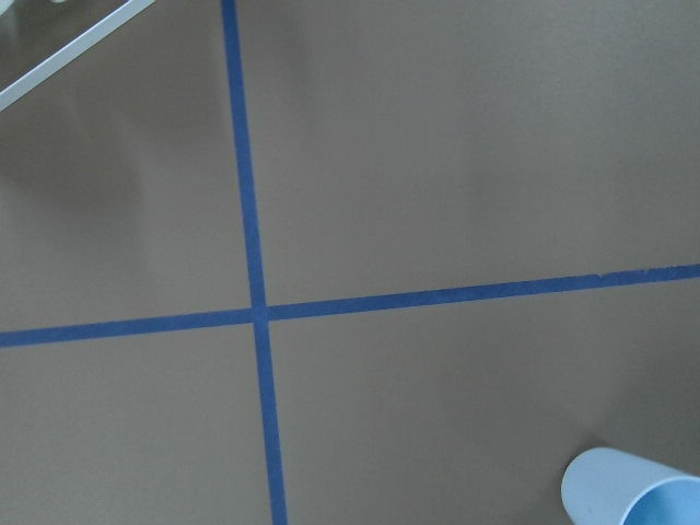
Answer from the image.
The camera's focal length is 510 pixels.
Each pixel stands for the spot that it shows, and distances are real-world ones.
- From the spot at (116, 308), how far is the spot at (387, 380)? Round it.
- 7 inches.
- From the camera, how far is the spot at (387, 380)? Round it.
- 13 inches.
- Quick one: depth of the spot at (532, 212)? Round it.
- 14 inches.
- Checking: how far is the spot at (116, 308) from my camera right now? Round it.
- 13 inches.
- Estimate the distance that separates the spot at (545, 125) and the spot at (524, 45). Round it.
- 2 inches.
